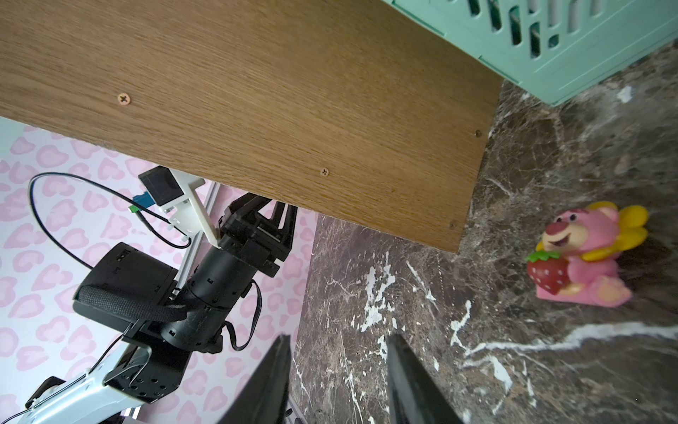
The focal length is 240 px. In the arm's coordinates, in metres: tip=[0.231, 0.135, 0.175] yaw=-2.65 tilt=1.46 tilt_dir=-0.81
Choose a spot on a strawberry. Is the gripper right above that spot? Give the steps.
Strawberry: pixel (547, 267)
Going straight down, the gripper lands at: (599, 395)
Error right in the image: about 0.035 m (measured in the arm's xy plane; from this camera angle, the point appears left of the landing spot)
Error up in the image: about 0.048 m
Image right, in the arm's axes = (cos(yaw), sin(yaw)) = (cos(-2.65), sin(-2.65)) = (-0.882, -0.472)
Image up, in the arm's axes = (-sin(yaw), cos(yaw)) = (0.472, -0.882)
Move = error right * image right + error up * image up = 0.035 * (-0.882, -0.472) + 0.048 * (0.472, -0.882) = (-0.008, -0.059) m
Goal = tip + move = (0.231, 0.135) + (-0.008, -0.059) = (0.223, 0.076) m
Length of the move = sqrt((-0.008)^2 + (-0.059)^2) = 0.060 m
Lined up (within 0.02 m)? 0.060 >= 0.02, so no
